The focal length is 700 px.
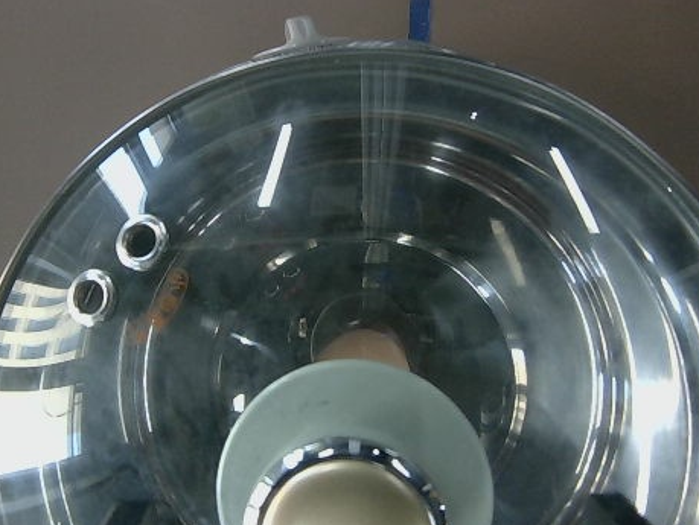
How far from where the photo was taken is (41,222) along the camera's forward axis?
0.203 metres

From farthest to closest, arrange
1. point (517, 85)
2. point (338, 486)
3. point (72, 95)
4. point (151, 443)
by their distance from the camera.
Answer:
point (72, 95) > point (151, 443) > point (517, 85) > point (338, 486)

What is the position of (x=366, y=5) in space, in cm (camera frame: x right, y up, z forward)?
(0.8, 12.1, 32.9)

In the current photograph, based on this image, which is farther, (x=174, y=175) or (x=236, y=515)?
(x=174, y=175)

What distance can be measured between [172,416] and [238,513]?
0.366ft

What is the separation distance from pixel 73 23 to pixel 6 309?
18.8cm

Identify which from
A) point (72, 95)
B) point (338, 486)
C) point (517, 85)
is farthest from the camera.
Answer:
point (72, 95)

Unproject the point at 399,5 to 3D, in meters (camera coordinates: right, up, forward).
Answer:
(0.023, 0.120, 0.328)

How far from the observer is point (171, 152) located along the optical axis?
0.697 ft

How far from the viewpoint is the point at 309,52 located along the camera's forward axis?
200 millimetres

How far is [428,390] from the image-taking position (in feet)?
0.546

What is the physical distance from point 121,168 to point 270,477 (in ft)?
0.353

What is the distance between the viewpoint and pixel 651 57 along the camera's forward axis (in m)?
0.324

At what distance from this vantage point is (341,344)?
10.73 inches

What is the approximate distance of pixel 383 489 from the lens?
0.476 ft

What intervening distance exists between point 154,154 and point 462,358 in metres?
0.144

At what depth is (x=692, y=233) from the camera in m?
0.197

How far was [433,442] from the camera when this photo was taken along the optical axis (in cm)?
15.9

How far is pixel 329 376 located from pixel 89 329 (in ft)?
0.333

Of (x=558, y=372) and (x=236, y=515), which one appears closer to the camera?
(x=236, y=515)

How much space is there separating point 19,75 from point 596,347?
29.2 cm

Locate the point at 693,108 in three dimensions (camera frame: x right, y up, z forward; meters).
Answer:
(0.156, 0.070, 0.324)

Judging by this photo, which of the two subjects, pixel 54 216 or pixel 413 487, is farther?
pixel 54 216
